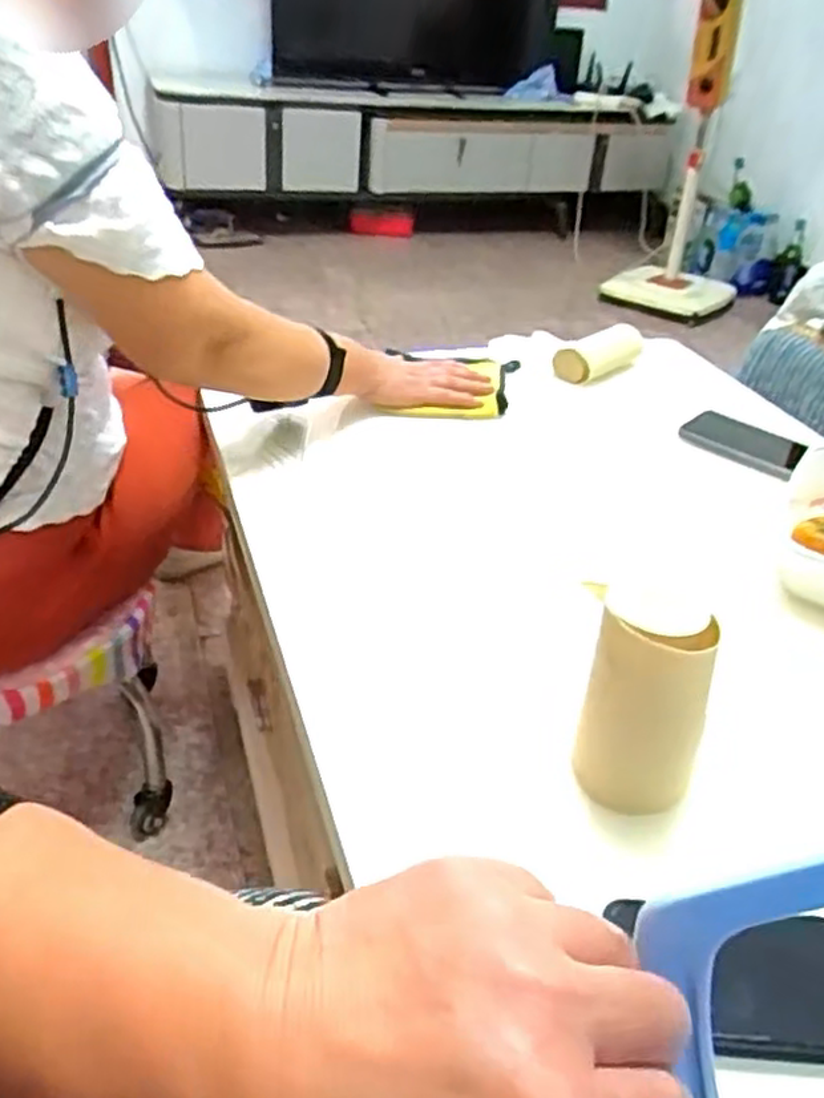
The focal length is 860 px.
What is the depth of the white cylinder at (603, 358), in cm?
104.3
